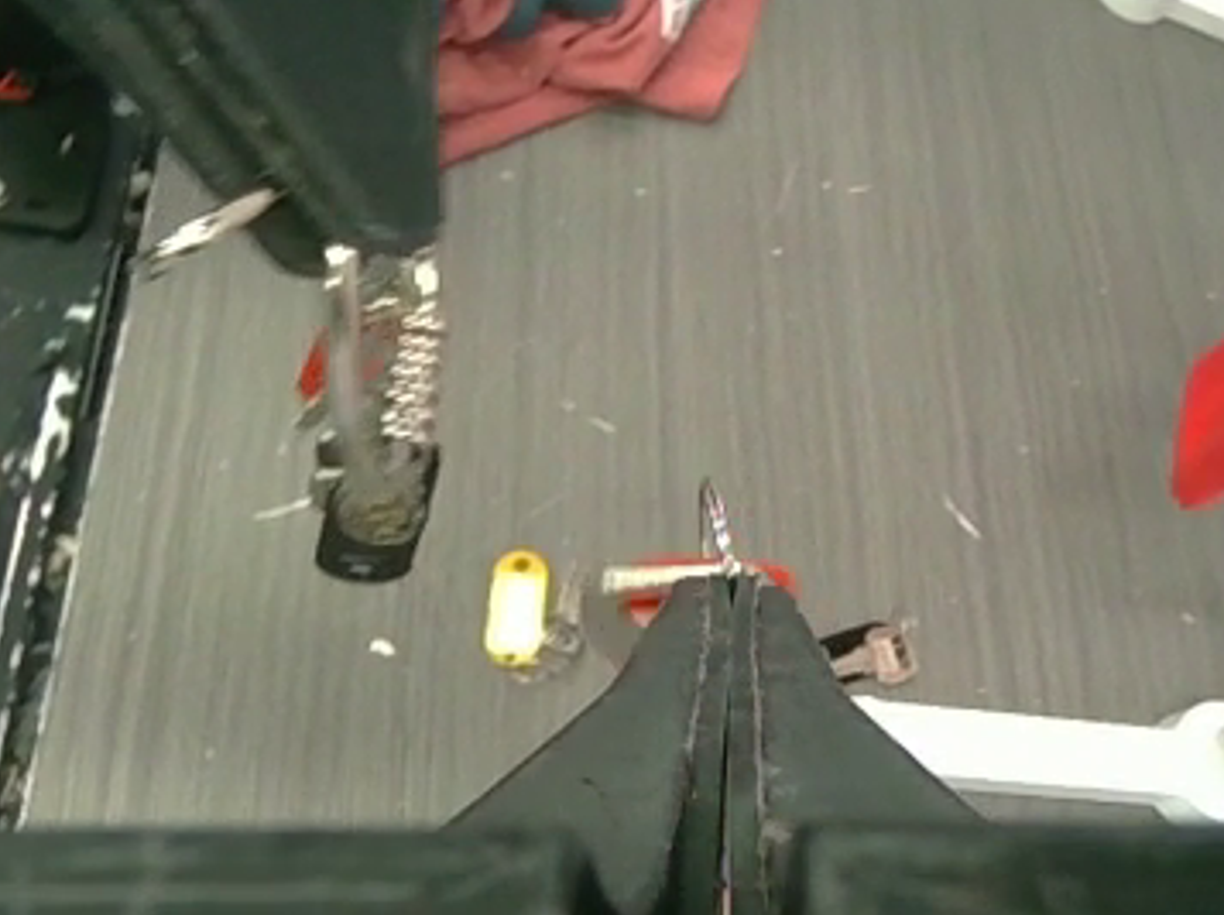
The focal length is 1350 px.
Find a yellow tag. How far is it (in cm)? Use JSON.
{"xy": [519, 574], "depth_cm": 54.5}
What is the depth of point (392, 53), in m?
0.163
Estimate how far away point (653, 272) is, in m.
0.637
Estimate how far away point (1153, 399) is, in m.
0.701
